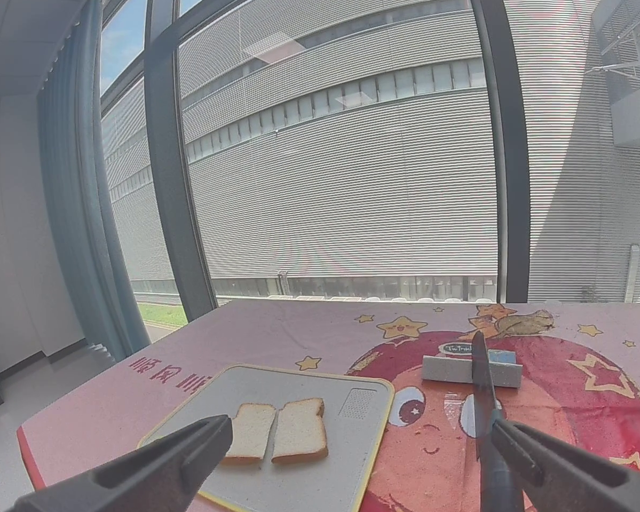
sensor-to-point column 248, row 86 distance ... 1.08 meters
sensor-to-point column 232, row 182 distance ... 1.23 meters
sensor-to-point column 249, row 212 distance ... 1.22 meters
sensor-to-point column 183, row 116 distance ... 1.31 meters
sensor-to-point column 111, row 239 distance ... 1.55 meters
